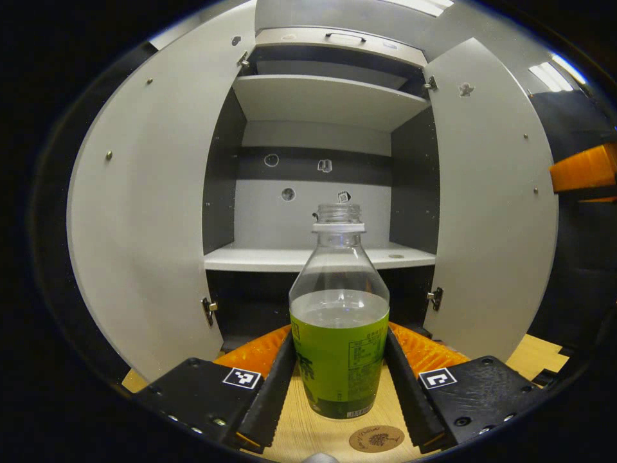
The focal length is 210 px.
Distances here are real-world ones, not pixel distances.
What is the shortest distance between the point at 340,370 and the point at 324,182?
551mm

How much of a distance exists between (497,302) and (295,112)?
678mm

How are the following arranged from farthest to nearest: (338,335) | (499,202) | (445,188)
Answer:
(445,188) > (499,202) > (338,335)

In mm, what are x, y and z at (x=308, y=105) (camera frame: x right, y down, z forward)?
(-16, -382, 458)

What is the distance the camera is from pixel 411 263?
0.363 m

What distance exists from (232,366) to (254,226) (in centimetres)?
51.5

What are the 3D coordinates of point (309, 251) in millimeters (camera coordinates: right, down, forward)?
(2, 52, 481)

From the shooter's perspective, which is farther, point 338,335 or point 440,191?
point 440,191

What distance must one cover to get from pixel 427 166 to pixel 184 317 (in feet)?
1.880

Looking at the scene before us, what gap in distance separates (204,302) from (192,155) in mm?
255

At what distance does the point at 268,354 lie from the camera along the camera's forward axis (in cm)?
9.9

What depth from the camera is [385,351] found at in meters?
0.107

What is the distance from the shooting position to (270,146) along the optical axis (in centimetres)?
55.4

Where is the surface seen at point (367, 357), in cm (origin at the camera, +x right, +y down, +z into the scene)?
(3.1, 8.3, 9.4)

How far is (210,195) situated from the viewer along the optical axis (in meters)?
0.370

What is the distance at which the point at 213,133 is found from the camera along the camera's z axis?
29.6 cm

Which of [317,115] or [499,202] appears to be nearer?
[499,202]

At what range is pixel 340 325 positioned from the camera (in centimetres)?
9.3

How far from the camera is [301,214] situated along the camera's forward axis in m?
0.585

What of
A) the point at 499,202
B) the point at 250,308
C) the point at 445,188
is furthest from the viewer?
the point at 250,308

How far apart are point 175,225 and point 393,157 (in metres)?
0.621

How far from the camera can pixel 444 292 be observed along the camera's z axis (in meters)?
0.324

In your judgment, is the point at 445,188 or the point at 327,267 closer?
the point at 327,267
